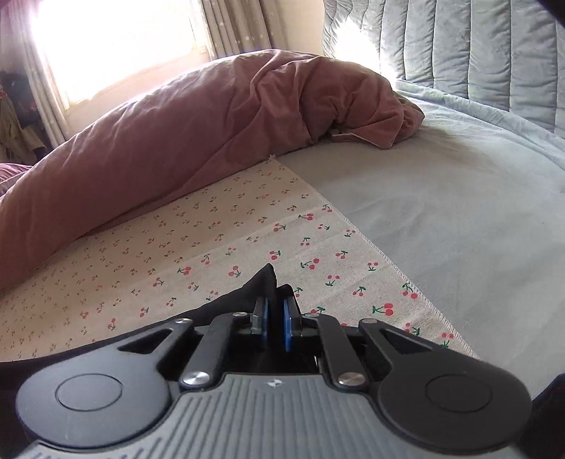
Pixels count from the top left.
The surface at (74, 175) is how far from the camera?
The distance from the camera to the surface at (74, 175) is 13.6 inches.
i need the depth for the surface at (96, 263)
The surface at (96, 263) is at a depth of 13.5 inches.
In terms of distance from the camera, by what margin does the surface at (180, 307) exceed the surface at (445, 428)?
Subtracting the depth of the surface at (445, 428) from that of the surface at (180, 307) gives 8.1 inches.
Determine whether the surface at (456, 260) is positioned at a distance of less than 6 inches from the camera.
no
